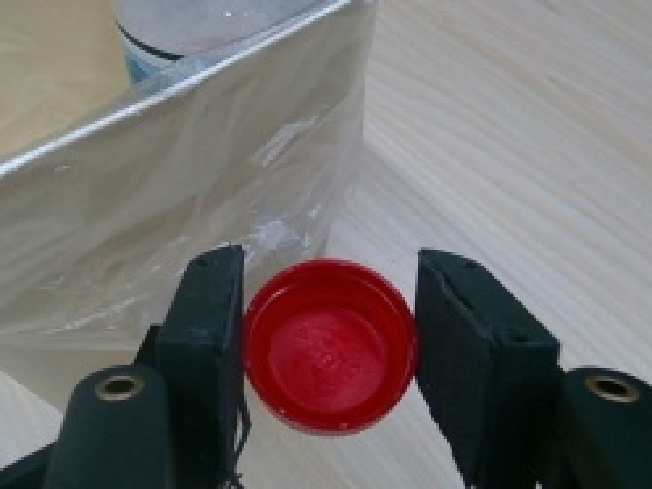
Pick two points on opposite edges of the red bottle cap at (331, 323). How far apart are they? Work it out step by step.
Actual size ≈ 2.9 cm
Endpoints: (331, 261), (331, 435)
Size in pixels = 435 - 261 = 174 px
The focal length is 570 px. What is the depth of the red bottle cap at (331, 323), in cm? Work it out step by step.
Distance from the camera = focal length * actual size / size in pixels = 570 * 2.9 / 174 = 9.5 cm
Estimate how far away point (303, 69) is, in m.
0.142
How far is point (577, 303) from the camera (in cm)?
25.3
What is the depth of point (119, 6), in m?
0.161
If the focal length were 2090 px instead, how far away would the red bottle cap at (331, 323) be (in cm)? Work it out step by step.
Distance from the camera = focal length * actual size / size in pixels = 2090 * 2.9 / 174 = 34.8 cm
